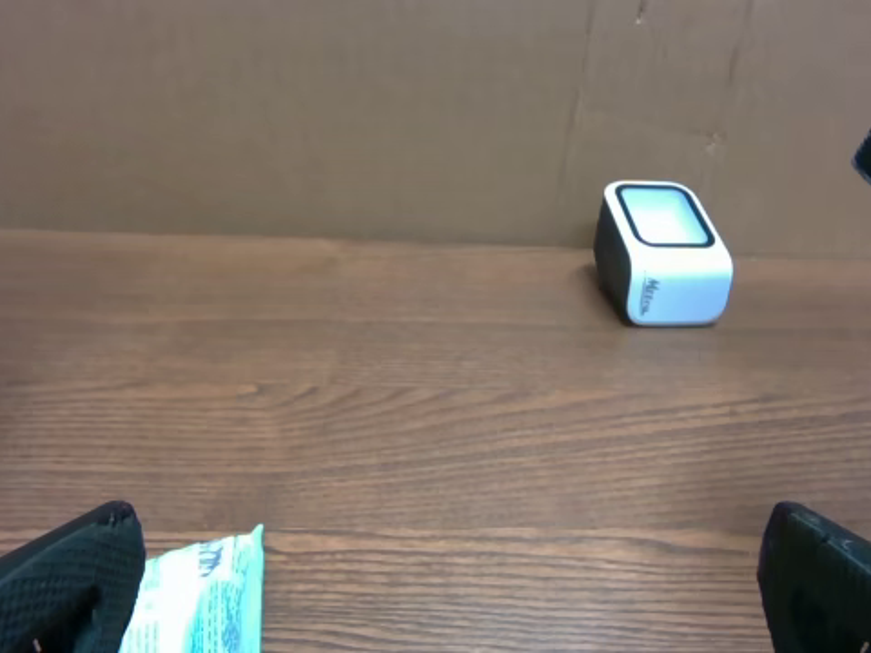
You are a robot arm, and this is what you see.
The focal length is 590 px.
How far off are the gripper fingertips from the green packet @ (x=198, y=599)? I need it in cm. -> 17.9 centimetres.
